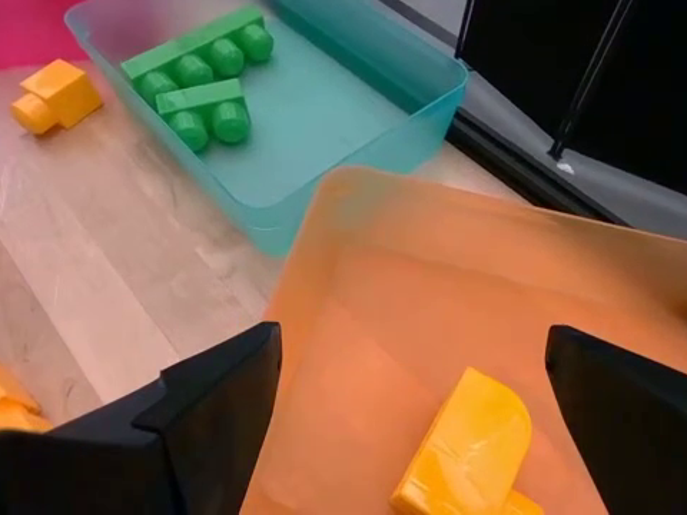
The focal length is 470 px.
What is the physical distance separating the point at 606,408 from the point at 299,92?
1.217ft

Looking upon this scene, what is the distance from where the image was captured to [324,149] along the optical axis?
36.5cm

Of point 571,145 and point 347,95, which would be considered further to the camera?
point 571,145

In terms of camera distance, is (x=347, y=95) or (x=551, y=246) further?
(x=347, y=95)

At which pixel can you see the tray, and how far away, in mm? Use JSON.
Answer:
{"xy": [374, 286], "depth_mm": 303}

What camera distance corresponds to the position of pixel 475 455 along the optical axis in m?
0.183

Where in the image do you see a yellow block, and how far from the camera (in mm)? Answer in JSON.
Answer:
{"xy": [467, 444], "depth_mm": 186}

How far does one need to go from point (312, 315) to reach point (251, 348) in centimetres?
20.1

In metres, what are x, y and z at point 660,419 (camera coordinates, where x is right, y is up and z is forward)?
(0.048, -0.025, 0.066)

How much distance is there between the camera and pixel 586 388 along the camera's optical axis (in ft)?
0.281

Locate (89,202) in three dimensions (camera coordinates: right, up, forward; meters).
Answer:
(-0.184, 0.040, 0.349)

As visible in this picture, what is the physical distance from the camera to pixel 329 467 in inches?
9.69

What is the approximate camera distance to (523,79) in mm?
1484

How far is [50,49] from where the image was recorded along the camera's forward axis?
1.372 feet

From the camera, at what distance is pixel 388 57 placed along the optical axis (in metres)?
0.371

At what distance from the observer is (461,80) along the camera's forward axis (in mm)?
320

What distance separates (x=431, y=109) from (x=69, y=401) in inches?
11.05

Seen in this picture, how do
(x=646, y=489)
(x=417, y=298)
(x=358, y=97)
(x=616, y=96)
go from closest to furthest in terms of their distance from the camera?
(x=646, y=489)
(x=417, y=298)
(x=358, y=97)
(x=616, y=96)

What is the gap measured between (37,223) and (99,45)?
0.496 ft
